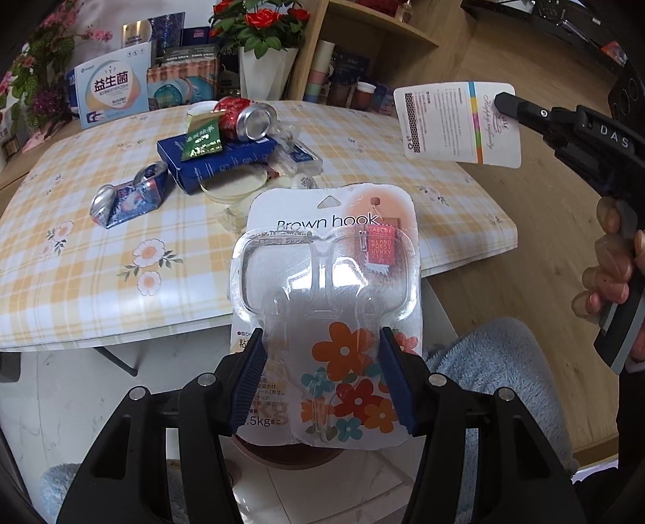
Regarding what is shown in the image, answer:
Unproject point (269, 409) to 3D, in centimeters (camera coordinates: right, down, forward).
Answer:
(-2.7, 7.5, 11.4)

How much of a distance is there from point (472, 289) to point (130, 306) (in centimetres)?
94.3

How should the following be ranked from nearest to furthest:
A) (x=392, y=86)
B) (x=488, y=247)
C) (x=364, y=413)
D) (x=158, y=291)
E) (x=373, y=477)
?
(x=364, y=413)
(x=158, y=291)
(x=488, y=247)
(x=373, y=477)
(x=392, y=86)

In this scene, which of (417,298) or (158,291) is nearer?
(417,298)

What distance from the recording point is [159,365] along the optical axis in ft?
1.82

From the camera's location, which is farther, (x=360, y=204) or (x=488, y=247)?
(x=488, y=247)

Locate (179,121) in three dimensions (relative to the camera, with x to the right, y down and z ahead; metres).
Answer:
(-0.310, -0.322, 0.412)

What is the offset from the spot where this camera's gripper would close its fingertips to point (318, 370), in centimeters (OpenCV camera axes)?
(-0.1, 1.7, -1.2)

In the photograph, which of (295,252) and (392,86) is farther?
(392,86)

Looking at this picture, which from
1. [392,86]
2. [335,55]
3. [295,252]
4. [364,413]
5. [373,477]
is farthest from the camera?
[392,86]

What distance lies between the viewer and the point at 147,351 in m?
0.56

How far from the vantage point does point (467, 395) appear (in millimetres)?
68

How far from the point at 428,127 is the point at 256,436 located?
0.827ft

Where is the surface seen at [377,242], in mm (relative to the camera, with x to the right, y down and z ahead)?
(33, -15, 144)

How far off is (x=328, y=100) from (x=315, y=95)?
0.09 meters

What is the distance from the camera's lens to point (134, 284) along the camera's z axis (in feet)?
0.64

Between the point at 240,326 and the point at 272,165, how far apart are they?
11.83 inches

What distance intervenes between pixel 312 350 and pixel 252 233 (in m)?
0.08

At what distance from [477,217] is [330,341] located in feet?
1.56

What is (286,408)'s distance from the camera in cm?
11.5

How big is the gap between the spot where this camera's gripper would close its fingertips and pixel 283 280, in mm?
35

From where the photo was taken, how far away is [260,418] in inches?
4.43

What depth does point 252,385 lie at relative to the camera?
8.9 centimetres

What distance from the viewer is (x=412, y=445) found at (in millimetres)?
570

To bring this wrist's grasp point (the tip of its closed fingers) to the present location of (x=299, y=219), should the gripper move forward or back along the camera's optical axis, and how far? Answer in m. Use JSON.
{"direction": "forward", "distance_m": 0.023}

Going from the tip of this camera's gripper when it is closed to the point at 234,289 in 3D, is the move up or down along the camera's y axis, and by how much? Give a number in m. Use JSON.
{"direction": "up", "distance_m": 0.023}

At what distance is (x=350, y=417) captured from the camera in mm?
113
